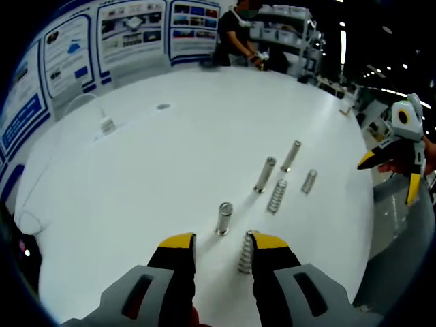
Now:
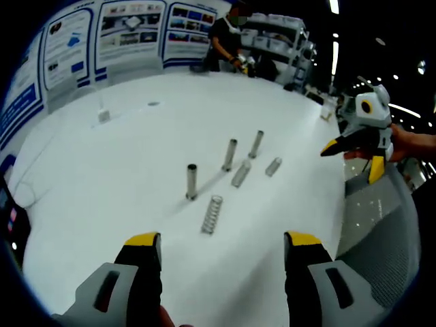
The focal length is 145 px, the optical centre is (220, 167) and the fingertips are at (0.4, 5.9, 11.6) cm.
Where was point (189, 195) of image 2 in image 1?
[219, 230]
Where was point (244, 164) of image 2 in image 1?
[279, 183]
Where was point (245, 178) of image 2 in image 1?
[282, 200]
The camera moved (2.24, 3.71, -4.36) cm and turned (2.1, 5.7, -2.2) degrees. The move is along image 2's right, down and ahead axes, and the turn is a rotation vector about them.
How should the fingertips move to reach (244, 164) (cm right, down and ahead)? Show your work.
Match in image 1: (279, 183)
Lens distortion: small
Corrected for the turn = (279, 183) rotated by (-2.1, -5.7, 2.2) degrees = (262, 190)
Disparity in y = 190 - 164 = 26 px
Pixels from centre = 190 - 167 = 23 px
Depth = (focal length × move down - pixels from centre × move ahead) / disparity = (145 × 3.71 - 23 × (-4.36)) / 26 = (537.95 - (-100.28)) / 26 = 638.23 / 26 = 24.5 cm
Right of the camera ≈ 4.2 cm
Down from the camera ≈ -0.4 cm
From the fingertips = (right, down, depth) - fingertips = (4.2, -0.4, 24.5) - (0.4, 5.9, 11.6) = (3.8, -6.3, 12.9) cm
Is that point where the fingertips would close? no
